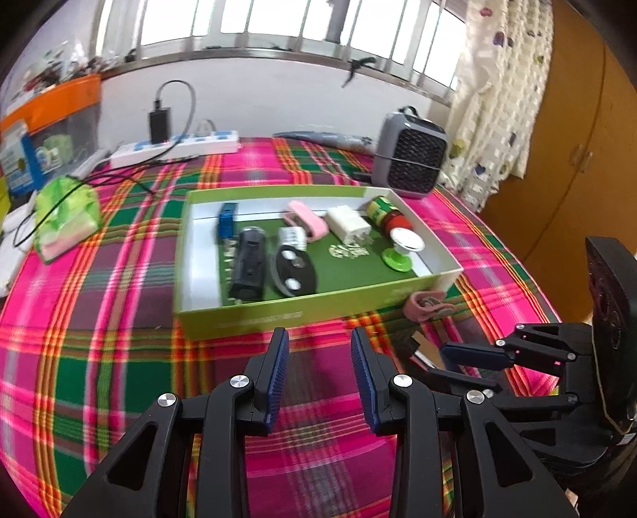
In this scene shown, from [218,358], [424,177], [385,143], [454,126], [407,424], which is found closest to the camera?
[407,424]

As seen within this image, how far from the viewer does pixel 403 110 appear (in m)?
0.315

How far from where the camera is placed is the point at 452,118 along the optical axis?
1.834 feet

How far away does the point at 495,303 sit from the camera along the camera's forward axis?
23.5 cm

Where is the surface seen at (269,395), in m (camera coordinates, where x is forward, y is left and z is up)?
(0.073, 0.016, -0.041)

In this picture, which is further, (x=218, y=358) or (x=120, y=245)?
(x=120, y=245)

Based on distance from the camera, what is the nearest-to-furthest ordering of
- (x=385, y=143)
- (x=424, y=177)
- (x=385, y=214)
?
(x=385, y=214), (x=385, y=143), (x=424, y=177)

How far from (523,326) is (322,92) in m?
0.678

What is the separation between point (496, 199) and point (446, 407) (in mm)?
1148

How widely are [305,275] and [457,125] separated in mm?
718

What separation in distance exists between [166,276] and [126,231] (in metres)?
0.097

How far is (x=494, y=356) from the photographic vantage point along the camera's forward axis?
0.430ft

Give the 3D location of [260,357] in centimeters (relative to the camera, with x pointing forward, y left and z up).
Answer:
(9.3, 2.3, -3.5)

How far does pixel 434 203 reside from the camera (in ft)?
1.280

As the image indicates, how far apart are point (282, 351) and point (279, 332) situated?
0.012m

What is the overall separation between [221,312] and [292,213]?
0.139 meters

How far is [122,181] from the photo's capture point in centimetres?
27.6

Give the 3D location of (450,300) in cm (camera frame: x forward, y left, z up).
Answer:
(22.3, -13.5, -2.9)

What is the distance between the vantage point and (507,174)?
29.33 inches

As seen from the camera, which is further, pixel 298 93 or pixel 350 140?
pixel 298 93

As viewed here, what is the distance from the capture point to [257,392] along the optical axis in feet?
0.243

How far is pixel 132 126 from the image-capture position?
0.414 metres
